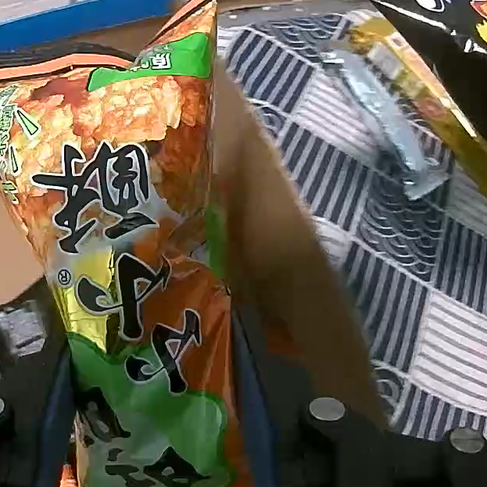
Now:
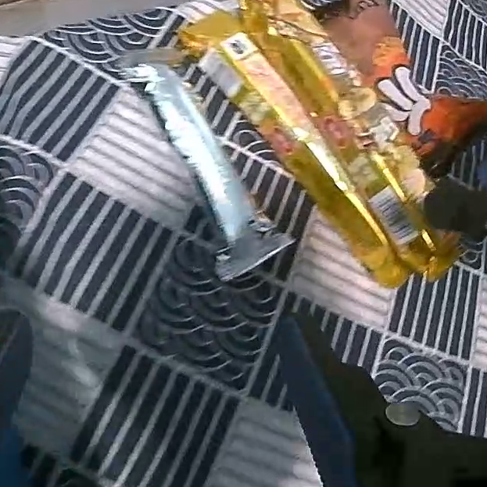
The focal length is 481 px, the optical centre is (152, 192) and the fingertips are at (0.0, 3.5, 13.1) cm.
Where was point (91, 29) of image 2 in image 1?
[288, 24]
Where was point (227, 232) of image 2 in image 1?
[409, 167]
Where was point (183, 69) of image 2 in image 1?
[359, 57]
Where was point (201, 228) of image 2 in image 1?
[387, 167]
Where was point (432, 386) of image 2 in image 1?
out of view
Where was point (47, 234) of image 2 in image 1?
[287, 164]
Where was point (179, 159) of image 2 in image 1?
[367, 117]
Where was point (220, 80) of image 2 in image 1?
[384, 67]
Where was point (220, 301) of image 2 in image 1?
[406, 218]
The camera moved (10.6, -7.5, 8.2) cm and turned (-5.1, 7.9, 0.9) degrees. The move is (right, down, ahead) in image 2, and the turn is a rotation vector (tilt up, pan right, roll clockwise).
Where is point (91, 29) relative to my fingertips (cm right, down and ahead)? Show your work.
In image 1: (288, 24)
Lens distortion: too large to triangulate
Estimated depth ≈ 31.9 cm
Right of the camera ≈ -4.2 cm
Down from the camera ≈ -11.4 cm
From the fingertips = (right, down, depth) - fingertips = (-4.2, -11.4, 31.9) - (0.0, 3.5, 13.1) = (-4.2, -14.9, 18.8) cm
If I closed now, would that point be between the fingertips? no
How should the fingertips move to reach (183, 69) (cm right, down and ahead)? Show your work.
In image 1: (359, 57)
Lens distortion: too large to triangulate
Estimated depth ≈ 32.7 cm
Right of the camera ≈ 2.1 cm
Down from the camera ≈ -8.6 cm
From the fingertips = (right, down, depth) - fingertips = (2.1, -8.6, 32.7) - (0.0, 3.5, 13.1) = (2.1, -12.1, 19.6) cm
If I closed now, would that point be between the fingertips? no
